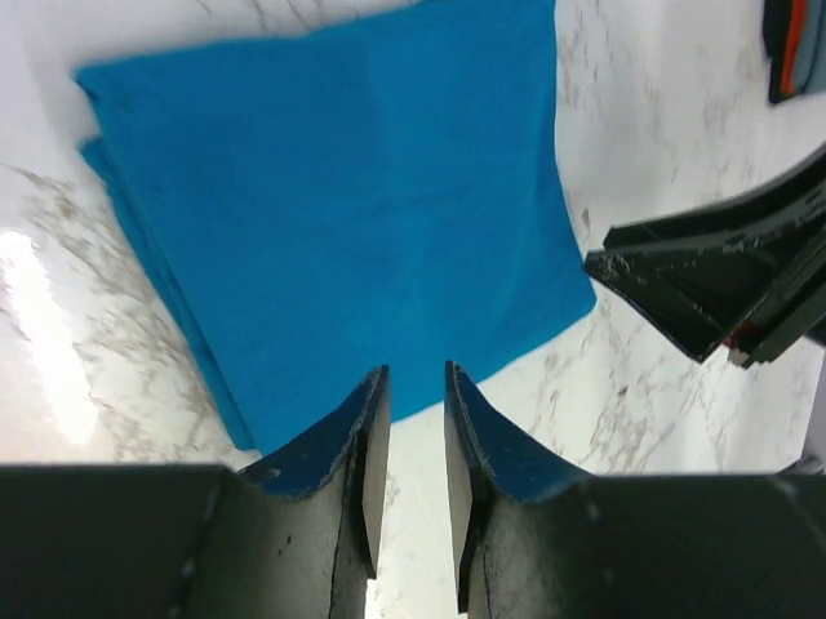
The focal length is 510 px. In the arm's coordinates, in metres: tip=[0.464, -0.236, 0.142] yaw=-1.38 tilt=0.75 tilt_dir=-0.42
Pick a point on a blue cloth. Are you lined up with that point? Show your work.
Blue cloth: pixel (337, 196)
Going straight down, the gripper lands at: (303, 289)
Offset right in the image ≈ 0.019 m
Offset up in the image ≈ 0.045 m
Image right, in the arm's axes = (cos(yaw), sin(yaw)) = (cos(-1.38), sin(-1.38)) = (0.190, -0.982)
Image up, in the arm's axes = (-sin(yaw), cos(yaw)) = (0.982, 0.190)
Move = offset right · image right + offset up · image up = 0.019 · (0.190, -0.982) + 0.045 · (0.982, 0.190) = (0.048, -0.010) m
Goal = tip + move = (0.464, -0.236) + (0.048, -0.010) = (0.512, -0.246) m
Distance to move = √(0.048² + (-0.010)²) = 0.049 m
Lined up (within 0.02 m)? 0.049 ≥ 0.02, so no
